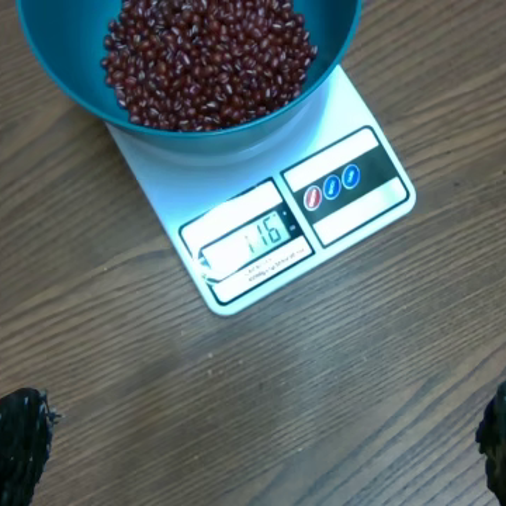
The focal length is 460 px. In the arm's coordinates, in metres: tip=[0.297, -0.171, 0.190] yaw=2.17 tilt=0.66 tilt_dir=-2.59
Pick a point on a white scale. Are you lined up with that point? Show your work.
White scale: pixel (266, 208)
Where the gripper would land if lowered straight down: (258, 369)
Error right in the picture ≈ 0.004 m
Error up in the picture ≈ 0.099 m
Picture right, in the arm's axes = (cos(yaw), sin(yaw)) = (cos(2.17), sin(2.17)) = (-0.564, 0.826)
Picture up, in the arm's axes = (-sin(yaw), cos(yaw)) = (-0.826, -0.564)
Move = error right × picture right + error up × picture up = 0.004 × (-0.564, 0.826) + 0.099 × (-0.826, -0.564) = (-0.084, -0.053) m
Goal = tip + move = (0.297, -0.171) + (-0.084, -0.053) = (0.213, -0.224) m
Distance to move = √((-0.084)² + (-0.053)²) = 0.099 m
Lined up (within 0.02 m)? 0.099 ≥ 0.02, so no
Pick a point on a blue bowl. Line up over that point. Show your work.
Blue bowl: pixel (63, 23)
Where the gripper would land if lowered straight down: (258, 369)
Error right in the picture ≈ -0.110 m
Error up in the picture ≈ 0.184 m
Picture right, in the arm's axes = (cos(yaw), sin(yaw)) = (cos(2.17), sin(2.17)) = (-0.564, 0.826)
Picture up, in the arm's axes = (-sin(yaw), cos(yaw)) = (-0.826, -0.564)
Move = error right × picture right + error up × picture up = -0.110 × (-0.564, 0.826) + 0.184 × (-0.826, -0.564) = (-0.090, -0.195) m
Goal = tip + move = (0.297, -0.171) + (-0.090, -0.195) = (0.207, -0.366) m
Distance to move = √((-0.090)² + (-0.195)²) = 0.215 m
Lined up to begin with (within 0.02 m)? 0.215 ≥ 0.02, so no
